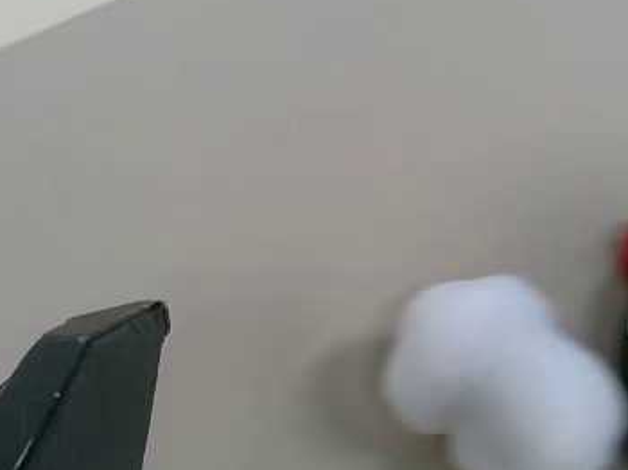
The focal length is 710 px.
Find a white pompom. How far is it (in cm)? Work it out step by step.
Location: (530, 409)
Endpoints: (449, 444), (560, 332)
Size in the image = √((560 − 449)² + (444 − 332)²) = 158 px
True size ≈ 4.5 cm
Distance = focal length × true size / size in the image = 710 × 4.5 / 158 = 20.2 cm
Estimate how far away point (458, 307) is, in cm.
20.6
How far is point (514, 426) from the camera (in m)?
0.195
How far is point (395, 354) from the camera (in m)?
0.207
